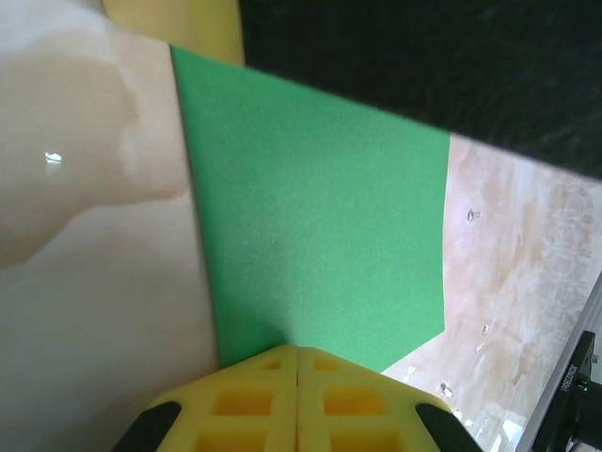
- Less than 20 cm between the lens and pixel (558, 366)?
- no
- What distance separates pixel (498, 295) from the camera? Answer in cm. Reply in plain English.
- Looks like 20.2 cm.
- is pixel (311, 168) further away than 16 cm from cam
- no
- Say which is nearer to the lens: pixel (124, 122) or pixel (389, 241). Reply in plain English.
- The closer one is pixel (124, 122).
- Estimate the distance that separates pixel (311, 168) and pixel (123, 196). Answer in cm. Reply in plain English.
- About 4.5 cm, straight-line.
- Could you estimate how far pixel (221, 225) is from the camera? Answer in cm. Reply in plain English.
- Maybe 7.6 cm.
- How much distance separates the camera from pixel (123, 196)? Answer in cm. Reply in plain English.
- Somewhere near 6.2 cm.
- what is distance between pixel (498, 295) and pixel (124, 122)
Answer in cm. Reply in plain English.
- Around 20.6 cm.
